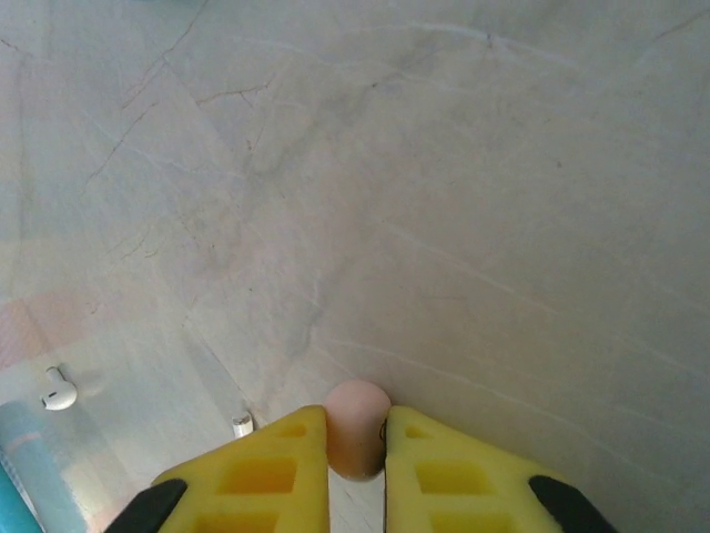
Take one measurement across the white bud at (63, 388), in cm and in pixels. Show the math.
Physical span ≈ 1.5 cm
Endpoints: (48, 388), (75, 388)
Span in the image = 75 − 48 = 27 px
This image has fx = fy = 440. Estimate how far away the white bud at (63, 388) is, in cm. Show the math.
Depth = focal length × physical span / span in the image = 440 × 1.5 / 27 = 24.4 cm
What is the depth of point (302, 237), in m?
0.098
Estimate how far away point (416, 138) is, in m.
0.075
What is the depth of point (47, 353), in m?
0.264
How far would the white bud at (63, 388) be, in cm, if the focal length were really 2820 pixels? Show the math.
Depth = focal length × physical span / span in the image = 2820 × 1.5 / 27 = 156.7 cm
